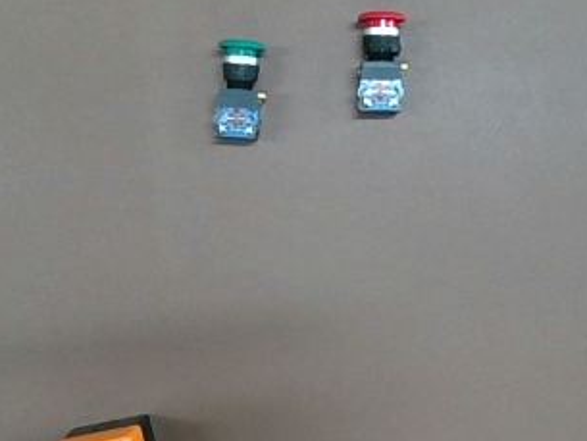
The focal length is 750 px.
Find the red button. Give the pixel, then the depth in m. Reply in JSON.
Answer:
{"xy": [378, 62], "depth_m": 0.607}

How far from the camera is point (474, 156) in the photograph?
630 millimetres

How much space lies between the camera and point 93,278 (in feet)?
2.138

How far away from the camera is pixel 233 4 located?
63.5cm

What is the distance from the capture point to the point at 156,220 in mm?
647

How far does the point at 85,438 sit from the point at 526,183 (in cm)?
42.8

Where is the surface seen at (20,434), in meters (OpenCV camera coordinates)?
(-0.245, 0.192, 0.662)

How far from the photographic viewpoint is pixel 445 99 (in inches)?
24.77

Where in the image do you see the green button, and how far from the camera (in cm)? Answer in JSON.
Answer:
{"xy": [237, 87], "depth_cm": 62.0}

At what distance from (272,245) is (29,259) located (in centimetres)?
21.1

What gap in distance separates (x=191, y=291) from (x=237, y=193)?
0.308ft

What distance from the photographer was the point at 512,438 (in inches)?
25.18

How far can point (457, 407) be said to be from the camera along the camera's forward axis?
64.1 centimetres

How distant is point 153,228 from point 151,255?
23 mm

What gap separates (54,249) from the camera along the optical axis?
0.652 m

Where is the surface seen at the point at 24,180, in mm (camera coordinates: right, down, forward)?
(-230, -33, 651)
